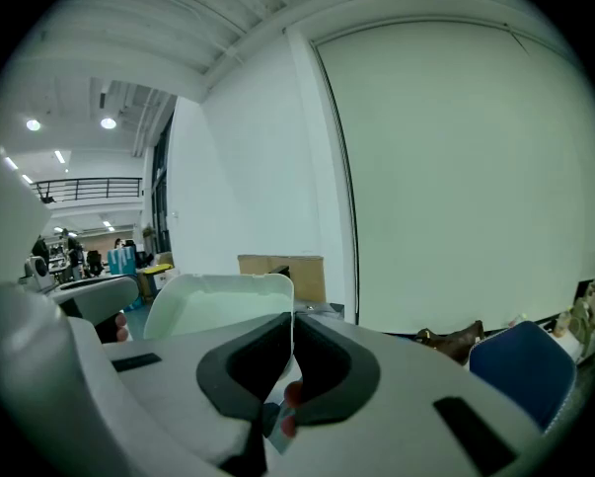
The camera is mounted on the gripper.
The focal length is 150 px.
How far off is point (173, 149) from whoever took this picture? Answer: 1655 mm.
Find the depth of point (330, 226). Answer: 613 mm.
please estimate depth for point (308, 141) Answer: 648 mm.
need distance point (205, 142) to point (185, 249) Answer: 1211 mm.
